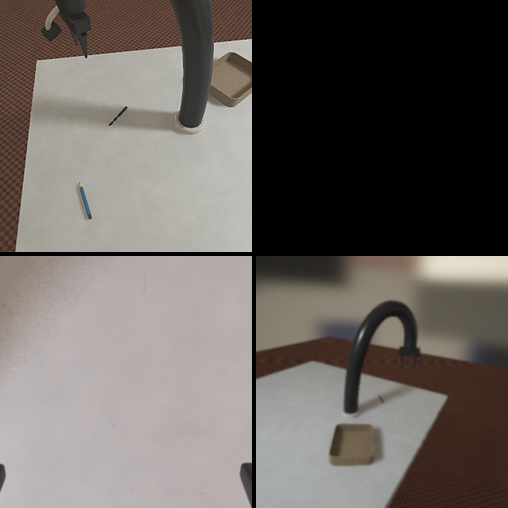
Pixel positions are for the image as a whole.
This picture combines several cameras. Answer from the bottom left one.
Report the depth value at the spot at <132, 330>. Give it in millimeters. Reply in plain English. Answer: Relative to the camera, the spot at <132, 330> sits at a depth of 260 mm.
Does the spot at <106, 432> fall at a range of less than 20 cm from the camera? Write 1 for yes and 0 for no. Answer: 0
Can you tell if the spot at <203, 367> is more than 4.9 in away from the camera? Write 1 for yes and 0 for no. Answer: 1
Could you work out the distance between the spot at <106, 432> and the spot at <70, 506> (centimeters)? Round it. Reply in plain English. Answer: The spot at <106, 432> and the spot at <70, 506> are 8 cm apart.
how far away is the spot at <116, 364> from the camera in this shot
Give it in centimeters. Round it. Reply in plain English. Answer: The spot at <116, 364> is at a depth of 27 cm.
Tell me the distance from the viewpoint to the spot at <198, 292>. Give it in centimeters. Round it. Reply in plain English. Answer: The range from the camera to the spot at <198, 292> is 25 cm.
